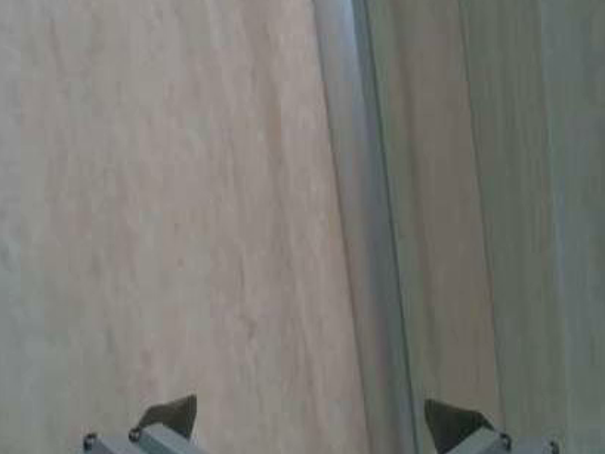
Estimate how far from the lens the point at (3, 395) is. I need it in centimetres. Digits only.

23.0

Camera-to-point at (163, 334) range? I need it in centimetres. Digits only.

29.5

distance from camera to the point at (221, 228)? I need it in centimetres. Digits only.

33.2

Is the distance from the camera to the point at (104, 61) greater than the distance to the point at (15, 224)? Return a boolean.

true

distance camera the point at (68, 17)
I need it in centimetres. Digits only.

26.2

